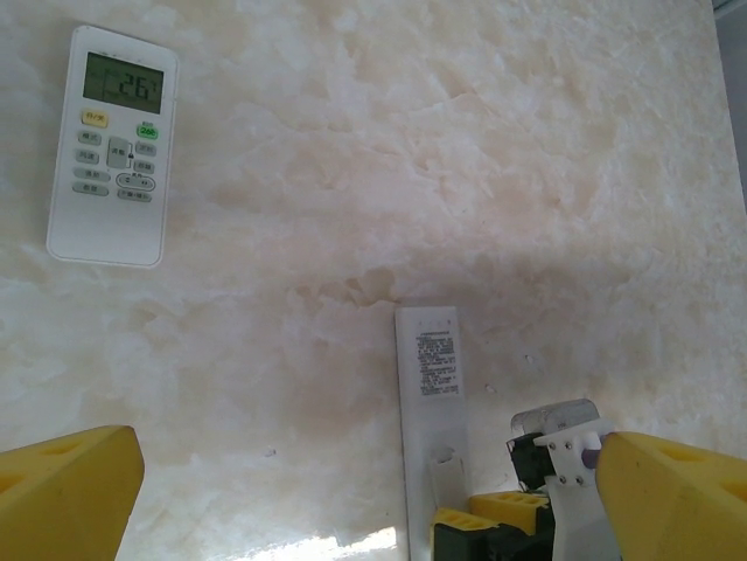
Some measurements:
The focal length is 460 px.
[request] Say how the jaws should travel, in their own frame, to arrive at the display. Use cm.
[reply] left: 13.9; up: 6.2; forward: 20.4
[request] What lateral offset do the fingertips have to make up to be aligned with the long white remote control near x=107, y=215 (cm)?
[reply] left: 13.8
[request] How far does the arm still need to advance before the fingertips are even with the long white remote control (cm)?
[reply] 16.2
